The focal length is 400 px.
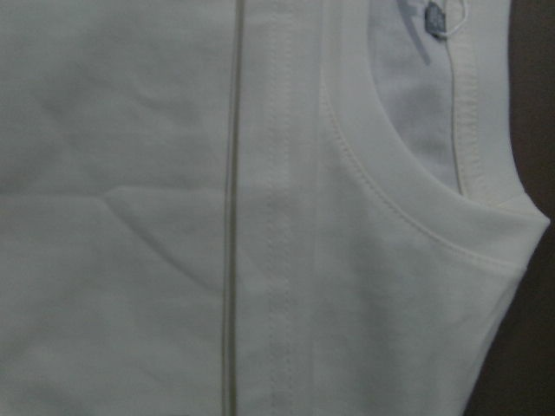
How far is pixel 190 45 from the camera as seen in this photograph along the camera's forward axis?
16.7 centimetres

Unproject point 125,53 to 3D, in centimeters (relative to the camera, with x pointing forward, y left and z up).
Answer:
(16.5, 6.3, 6.3)

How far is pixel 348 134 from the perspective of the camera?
0.17 m

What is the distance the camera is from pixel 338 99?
0.17m

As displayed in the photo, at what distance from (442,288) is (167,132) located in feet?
0.42

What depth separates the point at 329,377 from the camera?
15.8 centimetres

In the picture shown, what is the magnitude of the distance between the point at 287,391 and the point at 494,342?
0.287 ft

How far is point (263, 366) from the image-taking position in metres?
0.16

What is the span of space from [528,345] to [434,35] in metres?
0.14

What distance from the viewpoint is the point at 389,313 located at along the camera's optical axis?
0.528 feet

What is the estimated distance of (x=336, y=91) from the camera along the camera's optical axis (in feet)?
0.55

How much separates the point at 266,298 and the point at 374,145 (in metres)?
0.08

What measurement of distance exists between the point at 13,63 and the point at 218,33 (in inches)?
3.33

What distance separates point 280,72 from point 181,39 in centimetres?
4.3

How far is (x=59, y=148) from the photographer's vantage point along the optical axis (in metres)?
0.16

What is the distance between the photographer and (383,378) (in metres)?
0.16

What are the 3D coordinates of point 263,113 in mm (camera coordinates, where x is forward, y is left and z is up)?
(166, 6, 39)

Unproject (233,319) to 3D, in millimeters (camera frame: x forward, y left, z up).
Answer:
(159, 18, -45)
